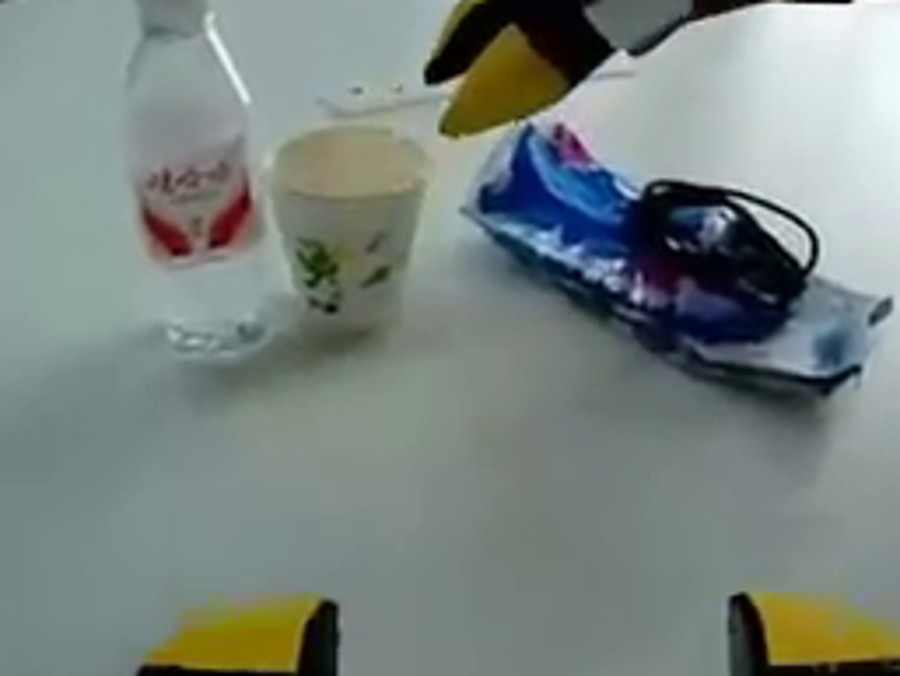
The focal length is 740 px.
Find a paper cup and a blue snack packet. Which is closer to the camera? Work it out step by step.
Paper cup: pixel (348, 218), depth ≈ 29.9 cm
Blue snack packet: pixel (576, 222), depth ≈ 39.0 cm
Depths: 29.9 < 39.0
Closer to the camera: paper cup
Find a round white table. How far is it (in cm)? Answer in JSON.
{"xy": [450, 495], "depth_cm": 27.3}
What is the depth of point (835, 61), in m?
0.83
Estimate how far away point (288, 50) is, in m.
0.64
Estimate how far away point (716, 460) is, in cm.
30.1
